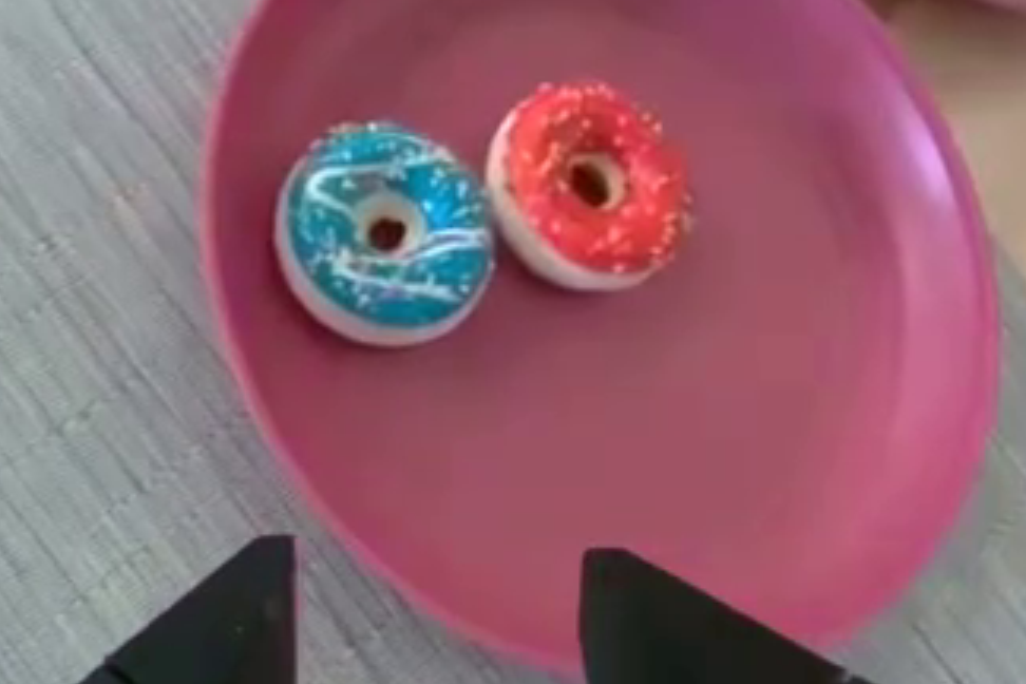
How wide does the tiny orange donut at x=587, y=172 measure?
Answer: Approximately 4.8 cm
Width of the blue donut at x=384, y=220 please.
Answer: Approximately 4.7 cm
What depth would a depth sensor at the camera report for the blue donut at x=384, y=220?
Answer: Approximately 23.1 cm
